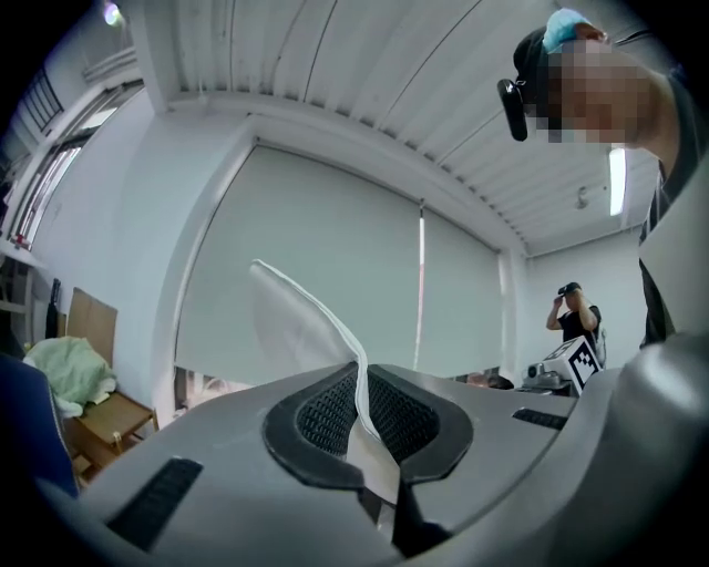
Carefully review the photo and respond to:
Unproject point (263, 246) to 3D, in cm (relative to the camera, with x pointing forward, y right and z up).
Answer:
(99.0, -61.1, 24.0)

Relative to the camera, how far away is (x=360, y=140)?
3.744 feet

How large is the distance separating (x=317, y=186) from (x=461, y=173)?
5.018ft

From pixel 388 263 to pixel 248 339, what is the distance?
1119mm

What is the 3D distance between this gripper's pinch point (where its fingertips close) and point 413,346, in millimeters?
1332

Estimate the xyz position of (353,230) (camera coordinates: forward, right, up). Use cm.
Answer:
(126.0, -2.8, 40.6)

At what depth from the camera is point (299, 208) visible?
1128mm

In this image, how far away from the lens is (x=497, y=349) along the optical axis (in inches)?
70.03

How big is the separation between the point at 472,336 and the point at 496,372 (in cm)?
88.4

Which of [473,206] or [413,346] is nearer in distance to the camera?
[413,346]

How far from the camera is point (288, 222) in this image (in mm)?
1081

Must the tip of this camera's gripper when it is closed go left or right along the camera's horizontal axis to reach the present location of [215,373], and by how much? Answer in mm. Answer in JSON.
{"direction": "left", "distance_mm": 846}

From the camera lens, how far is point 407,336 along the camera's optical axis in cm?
127.1

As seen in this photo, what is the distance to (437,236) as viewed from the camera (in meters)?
1.629

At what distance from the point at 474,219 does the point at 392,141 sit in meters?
1.332

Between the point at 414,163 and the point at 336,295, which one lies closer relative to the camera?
the point at 336,295

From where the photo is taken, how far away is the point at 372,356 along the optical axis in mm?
1135

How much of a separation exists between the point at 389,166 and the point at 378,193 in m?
0.270

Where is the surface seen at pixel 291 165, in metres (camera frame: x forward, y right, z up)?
(1.163, -0.540, 0.972)

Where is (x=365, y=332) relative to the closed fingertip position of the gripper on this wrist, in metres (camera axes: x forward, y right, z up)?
(1.035, 0.044, -0.294)

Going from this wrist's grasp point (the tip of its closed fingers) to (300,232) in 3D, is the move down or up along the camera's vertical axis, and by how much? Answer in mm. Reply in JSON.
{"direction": "up", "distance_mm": 411}

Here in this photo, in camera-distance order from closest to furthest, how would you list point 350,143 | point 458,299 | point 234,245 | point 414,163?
point 234,245, point 350,143, point 414,163, point 458,299

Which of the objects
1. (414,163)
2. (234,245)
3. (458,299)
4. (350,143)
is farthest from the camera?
(458,299)

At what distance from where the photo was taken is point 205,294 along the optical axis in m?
0.805

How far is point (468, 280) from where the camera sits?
171.2 cm

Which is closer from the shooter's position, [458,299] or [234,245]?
[234,245]

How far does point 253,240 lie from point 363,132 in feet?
4.159
